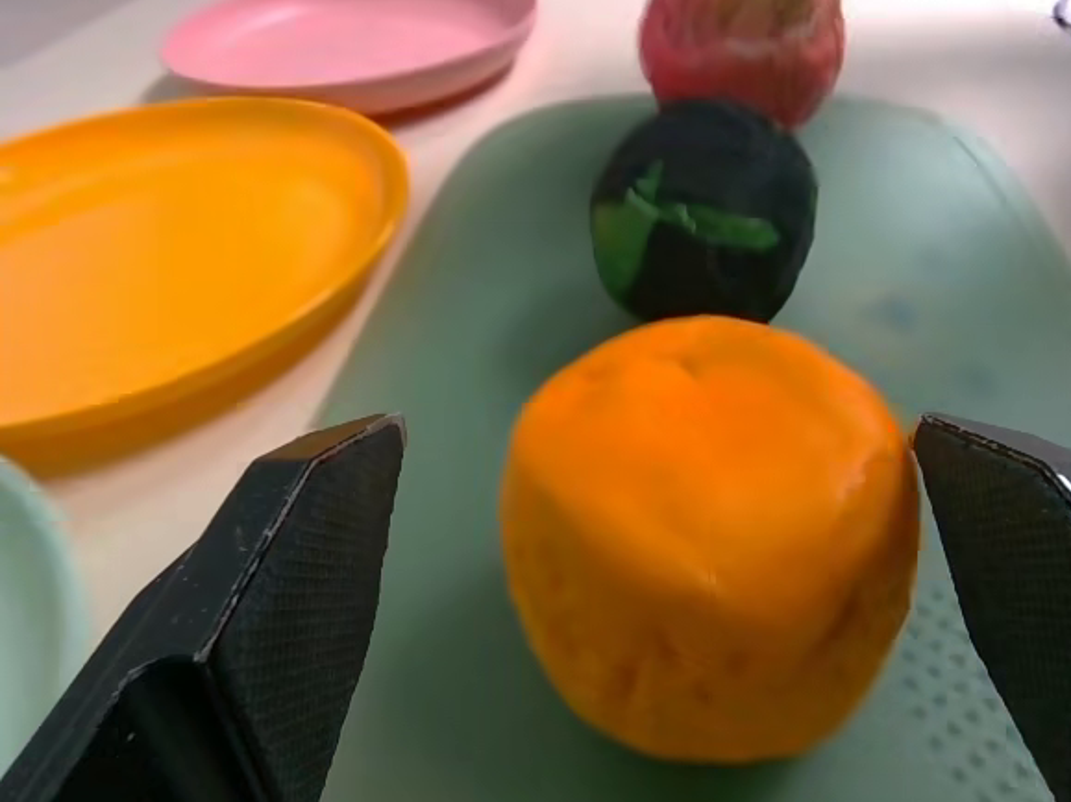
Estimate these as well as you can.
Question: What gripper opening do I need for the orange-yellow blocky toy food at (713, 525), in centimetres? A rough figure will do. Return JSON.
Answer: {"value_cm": 6}

